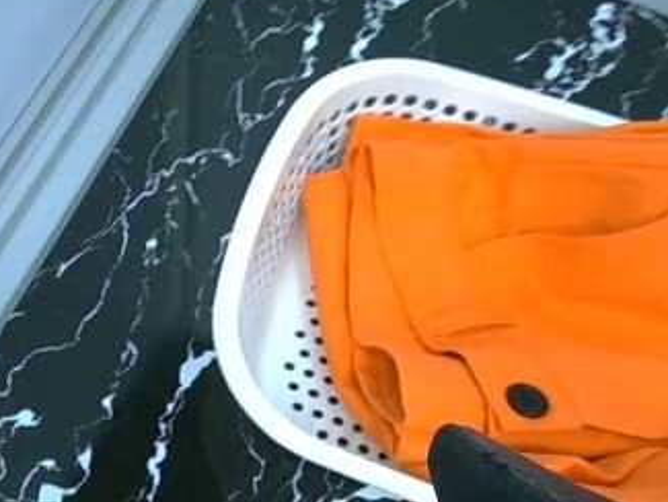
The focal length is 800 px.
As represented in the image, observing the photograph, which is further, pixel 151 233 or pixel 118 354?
pixel 151 233

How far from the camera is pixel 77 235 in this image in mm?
476

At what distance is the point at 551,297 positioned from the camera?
1.556ft

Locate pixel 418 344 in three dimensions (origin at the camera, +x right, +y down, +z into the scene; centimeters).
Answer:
(4.3, 4.9, 42.6)

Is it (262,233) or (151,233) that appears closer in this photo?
(262,233)

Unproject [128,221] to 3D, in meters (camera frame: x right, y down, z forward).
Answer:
(-0.127, -0.019, 0.487)

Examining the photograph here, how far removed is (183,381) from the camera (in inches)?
17.47

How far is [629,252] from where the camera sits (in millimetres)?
440

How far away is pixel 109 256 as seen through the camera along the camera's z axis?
47.4 cm

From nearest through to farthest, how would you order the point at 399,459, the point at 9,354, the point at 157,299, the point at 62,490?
the point at 399,459 → the point at 62,490 → the point at 9,354 → the point at 157,299

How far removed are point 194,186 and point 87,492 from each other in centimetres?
20.3

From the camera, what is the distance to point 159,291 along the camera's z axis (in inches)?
18.44

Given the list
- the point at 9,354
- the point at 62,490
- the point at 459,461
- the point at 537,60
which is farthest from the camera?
the point at 537,60

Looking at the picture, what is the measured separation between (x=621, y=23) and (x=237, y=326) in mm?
415

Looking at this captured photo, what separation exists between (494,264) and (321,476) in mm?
154

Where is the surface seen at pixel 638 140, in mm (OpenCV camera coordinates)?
(149, -53, 431)

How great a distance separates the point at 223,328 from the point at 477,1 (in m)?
0.368

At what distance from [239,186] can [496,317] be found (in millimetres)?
179

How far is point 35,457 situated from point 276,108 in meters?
0.277

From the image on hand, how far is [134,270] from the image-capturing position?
0.472 meters

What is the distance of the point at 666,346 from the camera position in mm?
464

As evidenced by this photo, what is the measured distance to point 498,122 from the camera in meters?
0.482

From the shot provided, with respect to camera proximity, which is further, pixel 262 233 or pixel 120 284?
pixel 120 284
